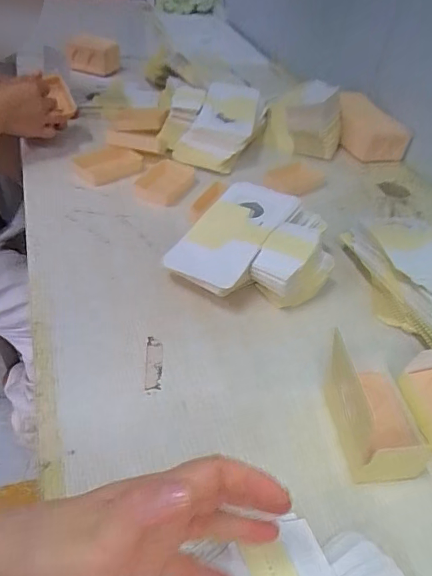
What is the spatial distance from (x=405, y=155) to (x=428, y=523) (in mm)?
678

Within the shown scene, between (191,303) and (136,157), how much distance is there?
0.346 metres

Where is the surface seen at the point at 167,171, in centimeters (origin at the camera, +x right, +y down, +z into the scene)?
(-7.8, -18.9, 74.4)

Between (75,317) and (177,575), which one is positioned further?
(75,317)

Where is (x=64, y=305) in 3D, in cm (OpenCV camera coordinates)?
(-17.6, 2.0, 53.3)

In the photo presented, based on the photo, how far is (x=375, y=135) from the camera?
0.842m

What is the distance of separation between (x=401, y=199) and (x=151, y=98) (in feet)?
1.738

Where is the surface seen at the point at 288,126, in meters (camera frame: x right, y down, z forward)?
(0.132, -0.295, 0.840)

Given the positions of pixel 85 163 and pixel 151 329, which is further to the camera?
pixel 85 163

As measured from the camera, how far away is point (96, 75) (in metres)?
1.089

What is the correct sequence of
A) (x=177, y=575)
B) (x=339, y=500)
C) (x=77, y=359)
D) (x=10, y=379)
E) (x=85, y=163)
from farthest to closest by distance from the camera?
1. (x=10, y=379)
2. (x=85, y=163)
3. (x=77, y=359)
4. (x=339, y=500)
5. (x=177, y=575)

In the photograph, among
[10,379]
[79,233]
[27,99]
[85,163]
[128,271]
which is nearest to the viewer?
[128,271]

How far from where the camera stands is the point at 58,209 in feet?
2.186

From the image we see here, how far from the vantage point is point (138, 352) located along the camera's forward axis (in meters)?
0.476

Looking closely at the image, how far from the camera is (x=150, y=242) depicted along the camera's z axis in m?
0.619

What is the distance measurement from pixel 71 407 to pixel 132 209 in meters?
0.341

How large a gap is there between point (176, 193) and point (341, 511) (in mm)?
494

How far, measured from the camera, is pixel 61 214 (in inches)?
25.68

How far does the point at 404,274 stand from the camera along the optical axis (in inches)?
20.61

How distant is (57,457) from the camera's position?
386 mm

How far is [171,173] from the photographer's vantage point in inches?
29.13

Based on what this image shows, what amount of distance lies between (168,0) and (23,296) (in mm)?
1037

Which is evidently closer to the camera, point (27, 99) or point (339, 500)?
point (339, 500)
